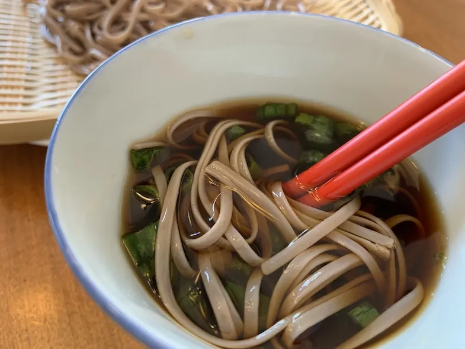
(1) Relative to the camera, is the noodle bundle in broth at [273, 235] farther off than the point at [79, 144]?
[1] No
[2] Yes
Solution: [2]
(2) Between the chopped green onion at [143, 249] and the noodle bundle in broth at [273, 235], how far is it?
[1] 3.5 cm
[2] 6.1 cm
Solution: [1]
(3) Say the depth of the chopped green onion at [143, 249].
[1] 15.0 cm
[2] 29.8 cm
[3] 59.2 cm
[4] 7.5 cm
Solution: [1]
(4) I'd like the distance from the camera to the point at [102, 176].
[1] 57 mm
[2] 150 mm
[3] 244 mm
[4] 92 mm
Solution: [2]
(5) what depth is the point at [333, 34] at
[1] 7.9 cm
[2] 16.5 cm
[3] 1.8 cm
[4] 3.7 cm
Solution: [2]
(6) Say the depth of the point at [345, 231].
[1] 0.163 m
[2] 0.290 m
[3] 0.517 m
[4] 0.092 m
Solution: [1]
